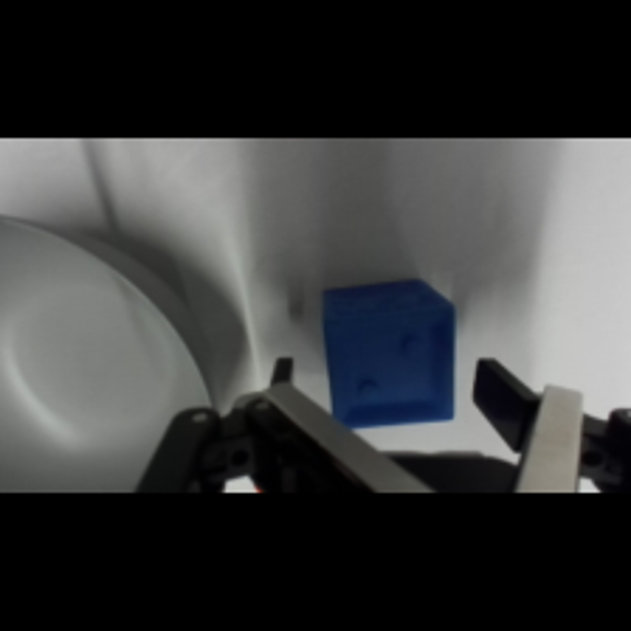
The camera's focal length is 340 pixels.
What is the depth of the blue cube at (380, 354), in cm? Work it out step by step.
Physical span: about 5.3 cm
Edge pixels: (327, 359), (456, 348)
Apparent span = sqrt((456 - 327)^2 + (359 - 348)^2) = 129 px
Depth = focal length * physical span / apparent span = 340 * 5.3 / 129 = 14.0 cm
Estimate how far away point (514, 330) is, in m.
0.185
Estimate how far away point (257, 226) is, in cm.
17.1
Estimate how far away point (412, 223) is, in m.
0.170
